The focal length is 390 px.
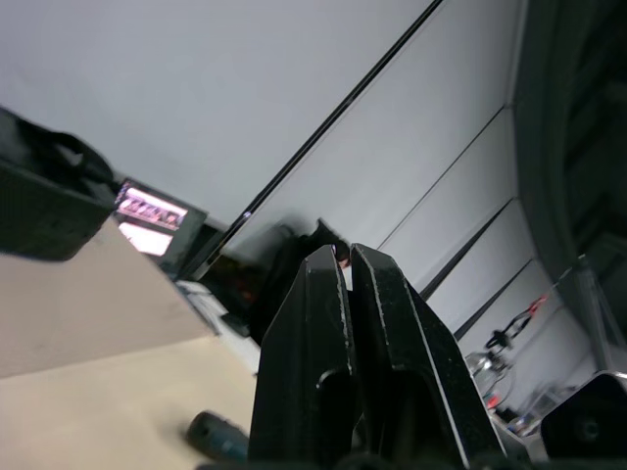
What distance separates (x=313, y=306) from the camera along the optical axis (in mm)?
67

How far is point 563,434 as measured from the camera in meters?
0.172

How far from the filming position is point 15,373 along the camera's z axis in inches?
12.51

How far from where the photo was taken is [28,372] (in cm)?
32.8

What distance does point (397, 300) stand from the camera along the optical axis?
70 mm

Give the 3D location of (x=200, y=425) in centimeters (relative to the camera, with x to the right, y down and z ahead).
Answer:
(-11.4, 19.8, 39.6)

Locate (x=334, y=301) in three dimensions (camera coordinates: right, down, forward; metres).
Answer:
(0.004, 0.012, 0.069)

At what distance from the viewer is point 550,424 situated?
18.2 centimetres

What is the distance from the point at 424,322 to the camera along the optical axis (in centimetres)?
6.7

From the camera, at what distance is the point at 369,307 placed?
7.0 centimetres

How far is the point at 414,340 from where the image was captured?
0.207 ft
